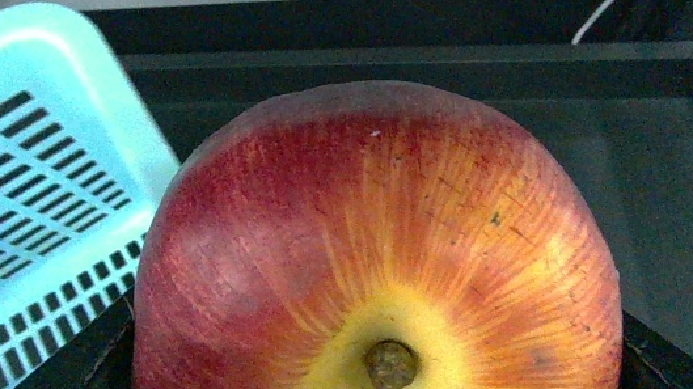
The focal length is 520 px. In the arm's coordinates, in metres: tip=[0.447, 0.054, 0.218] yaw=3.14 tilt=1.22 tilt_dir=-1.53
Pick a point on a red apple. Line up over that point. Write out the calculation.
Red apple: at (377, 288)
Going straight down, the gripper lands at: (359, 292)
Offset right in the picture ≈ 0.002 m
Offset up in the picture ≈ -0.017 m
Picture right, in the arm's axes = (cos(yaw), sin(yaw)) = (cos(3.14), sin(3.14)) = (-1.000, 0.002)
Picture up, in the arm's axes = (-sin(yaw), cos(yaw)) = (-0.002, -1.000)
Move = offset right · picture right + offset up · picture up = 0.002 · (-1.000, 0.002) + (-0.017) · (-0.002, -1.000) = (-0.002, 0.017) m
Goal = tip + move = (0.447, 0.054) + (-0.002, 0.017) = (0.445, 0.071) m
Length of the move = √((-0.002)² + 0.017²) = 0.017 m
Already lined up (within 0.02 m)? 0.017 < 0.02, so yes
